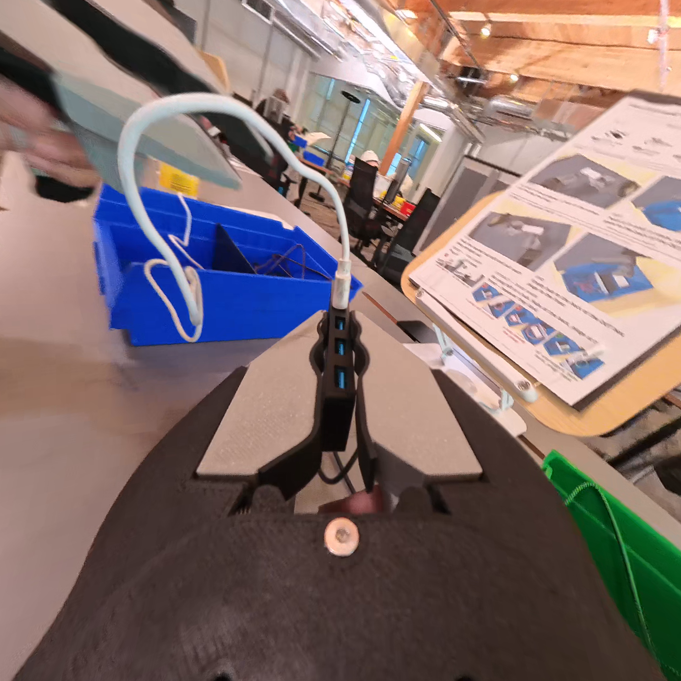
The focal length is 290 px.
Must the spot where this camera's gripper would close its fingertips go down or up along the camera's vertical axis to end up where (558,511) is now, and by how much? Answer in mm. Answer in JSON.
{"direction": "down", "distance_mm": 49}

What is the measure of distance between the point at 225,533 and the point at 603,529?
349 mm

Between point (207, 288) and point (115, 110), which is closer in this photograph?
point (115, 110)

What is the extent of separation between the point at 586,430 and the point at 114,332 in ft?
1.662

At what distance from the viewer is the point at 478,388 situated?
526 millimetres

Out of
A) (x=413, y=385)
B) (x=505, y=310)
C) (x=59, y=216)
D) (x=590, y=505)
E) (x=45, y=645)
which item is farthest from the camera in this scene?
(x=59, y=216)

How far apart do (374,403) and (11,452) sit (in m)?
0.259

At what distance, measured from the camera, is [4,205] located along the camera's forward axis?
0.393 m

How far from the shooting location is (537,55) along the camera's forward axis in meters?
4.203

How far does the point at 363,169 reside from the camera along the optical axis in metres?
2.756

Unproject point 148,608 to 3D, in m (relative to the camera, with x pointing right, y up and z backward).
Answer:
(-0.028, -0.039, -0.042)

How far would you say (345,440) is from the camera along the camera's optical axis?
10.6cm

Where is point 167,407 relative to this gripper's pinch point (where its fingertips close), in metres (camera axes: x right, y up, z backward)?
(-0.157, -0.075, -0.107)

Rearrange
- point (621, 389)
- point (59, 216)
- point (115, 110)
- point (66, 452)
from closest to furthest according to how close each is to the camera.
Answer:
1. point (115, 110)
2. point (66, 452)
3. point (621, 389)
4. point (59, 216)

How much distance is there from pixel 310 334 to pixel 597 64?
616.4 cm

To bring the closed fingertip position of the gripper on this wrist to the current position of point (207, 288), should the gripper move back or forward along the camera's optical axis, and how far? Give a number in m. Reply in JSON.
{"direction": "forward", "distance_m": 0.133}

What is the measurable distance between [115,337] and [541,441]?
62.5 cm

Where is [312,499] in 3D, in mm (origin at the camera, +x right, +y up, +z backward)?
(-24, -137, -247)

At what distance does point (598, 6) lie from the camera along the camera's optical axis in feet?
9.360

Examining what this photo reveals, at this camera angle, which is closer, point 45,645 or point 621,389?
point 45,645

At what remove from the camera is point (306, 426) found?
7.4 cm

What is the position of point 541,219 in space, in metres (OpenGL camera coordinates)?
(0.288, 0.174, -0.408)

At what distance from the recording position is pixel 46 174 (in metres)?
0.179

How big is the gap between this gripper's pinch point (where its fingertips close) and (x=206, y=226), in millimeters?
387

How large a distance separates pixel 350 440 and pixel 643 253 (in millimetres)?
403

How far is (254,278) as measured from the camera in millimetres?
306

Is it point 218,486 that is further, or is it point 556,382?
point 556,382
